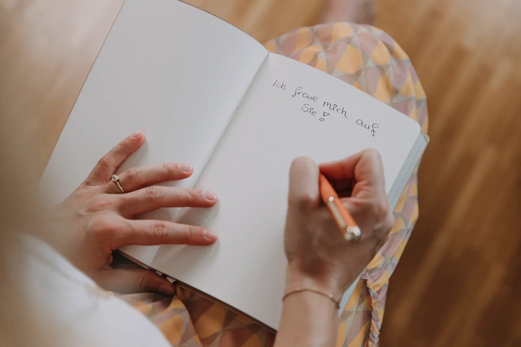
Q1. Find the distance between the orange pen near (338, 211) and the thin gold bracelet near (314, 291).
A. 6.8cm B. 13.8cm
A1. A.

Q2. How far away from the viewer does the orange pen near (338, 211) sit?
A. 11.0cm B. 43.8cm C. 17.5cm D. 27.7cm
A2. D.

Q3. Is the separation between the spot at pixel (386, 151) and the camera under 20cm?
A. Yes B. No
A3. B.

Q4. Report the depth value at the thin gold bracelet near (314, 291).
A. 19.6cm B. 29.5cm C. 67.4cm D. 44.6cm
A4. B.

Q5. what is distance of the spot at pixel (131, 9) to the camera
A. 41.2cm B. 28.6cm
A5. A.

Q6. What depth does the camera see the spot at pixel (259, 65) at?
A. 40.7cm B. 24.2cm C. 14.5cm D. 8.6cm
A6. A.

